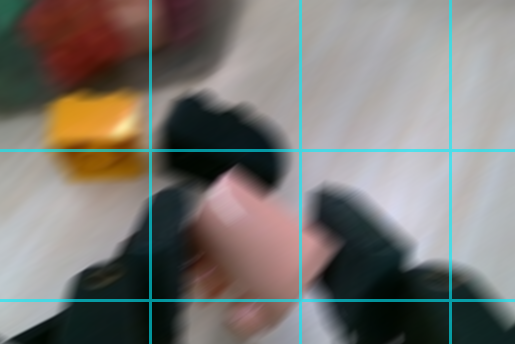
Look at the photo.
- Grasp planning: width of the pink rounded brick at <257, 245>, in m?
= 0.033
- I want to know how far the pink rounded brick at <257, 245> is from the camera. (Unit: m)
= 0.090
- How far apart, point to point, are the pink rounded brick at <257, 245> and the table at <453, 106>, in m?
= 0.161
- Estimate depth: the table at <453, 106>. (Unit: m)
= 0.189
